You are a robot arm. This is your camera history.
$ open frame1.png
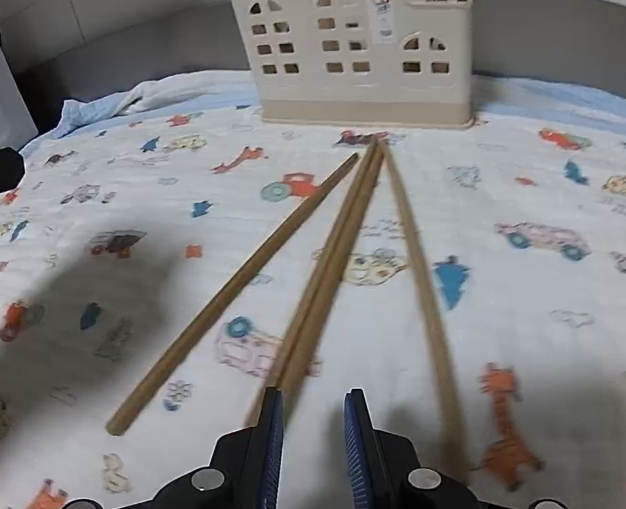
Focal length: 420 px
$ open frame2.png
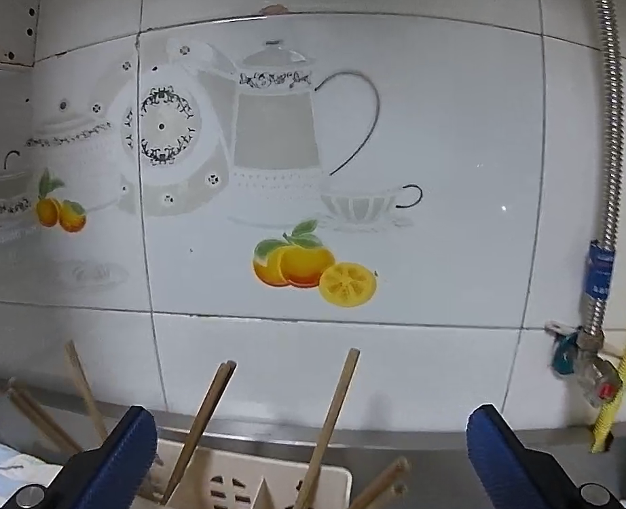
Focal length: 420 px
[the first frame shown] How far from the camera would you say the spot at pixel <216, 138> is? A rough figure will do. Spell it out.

fifteen inches

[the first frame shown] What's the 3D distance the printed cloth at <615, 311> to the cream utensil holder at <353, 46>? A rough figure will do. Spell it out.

ten inches

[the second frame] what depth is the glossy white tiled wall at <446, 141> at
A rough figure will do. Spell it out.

twelve inches

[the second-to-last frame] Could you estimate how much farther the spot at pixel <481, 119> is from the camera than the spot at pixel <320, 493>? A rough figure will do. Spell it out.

eight inches

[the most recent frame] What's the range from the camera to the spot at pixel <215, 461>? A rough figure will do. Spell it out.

eleven inches

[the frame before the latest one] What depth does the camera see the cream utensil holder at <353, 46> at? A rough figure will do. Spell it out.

twelve inches

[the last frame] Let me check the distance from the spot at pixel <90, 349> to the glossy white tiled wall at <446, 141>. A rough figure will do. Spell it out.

fifteen inches

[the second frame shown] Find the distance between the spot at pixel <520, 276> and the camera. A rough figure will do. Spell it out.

thirteen inches

